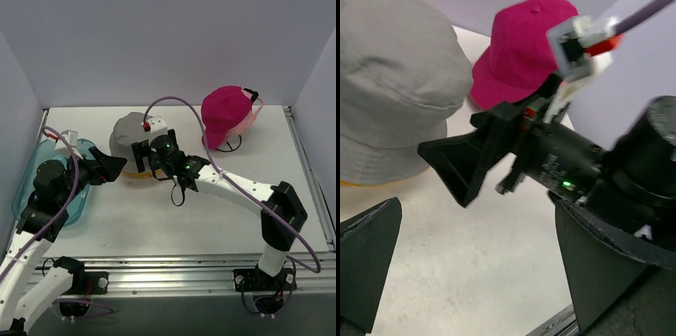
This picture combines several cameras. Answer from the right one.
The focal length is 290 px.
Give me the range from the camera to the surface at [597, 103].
The distance from the camera to the surface at [597, 103] is 91.8 centimetres.
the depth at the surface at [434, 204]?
In camera coordinates, the surface at [434, 204] has a depth of 47.4 centimetres.
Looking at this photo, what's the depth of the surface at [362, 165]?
From where the picture was taken, the surface at [362, 165] is about 29.7 centimetres away.
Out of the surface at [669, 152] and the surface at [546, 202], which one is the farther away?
Depth comparison of the surface at [669, 152] and the surface at [546, 202]: the farther is the surface at [546, 202].
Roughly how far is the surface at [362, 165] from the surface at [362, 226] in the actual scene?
Between the surface at [362, 165] and the surface at [362, 226], the distance is 22.4 centimetres.
